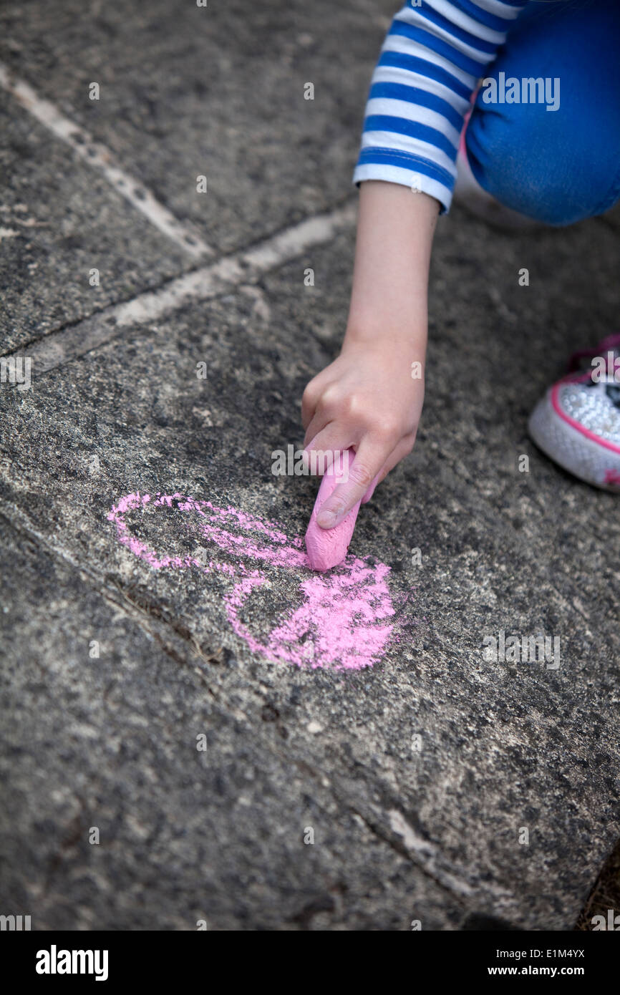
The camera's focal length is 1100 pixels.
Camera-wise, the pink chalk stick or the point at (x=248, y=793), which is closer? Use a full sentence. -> Depth-wise, of the pink chalk stick and the point at (x=248, y=793), the nearer is the point at (x=248, y=793).
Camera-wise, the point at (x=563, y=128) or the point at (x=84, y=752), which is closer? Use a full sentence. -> Depth-wise, of the point at (x=563, y=128) and the point at (x=84, y=752), the nearer is the point at (x=84, y=752).
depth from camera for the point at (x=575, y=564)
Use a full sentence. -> The point at (x=575, y=564) has a depth from the camera of 0.761 m.
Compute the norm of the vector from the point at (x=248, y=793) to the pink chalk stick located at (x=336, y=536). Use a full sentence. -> The 3D distance between the point at (x=248, y=793) and the pink chalk stick located at (x=336, y=536) comes to 0.173 m.
